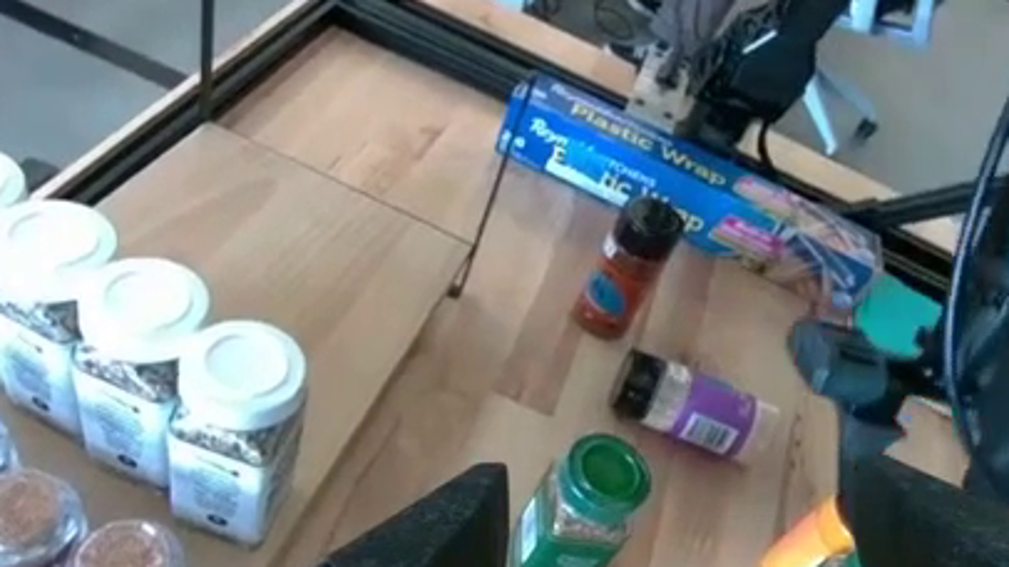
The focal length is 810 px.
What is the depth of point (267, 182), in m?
0.51
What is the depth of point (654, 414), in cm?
54.7
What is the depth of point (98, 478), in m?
0.36
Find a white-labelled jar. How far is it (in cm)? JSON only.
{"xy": [50, 244], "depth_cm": 30.8}
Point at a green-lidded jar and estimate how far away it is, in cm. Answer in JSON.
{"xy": [590, 493], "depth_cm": 38.4}
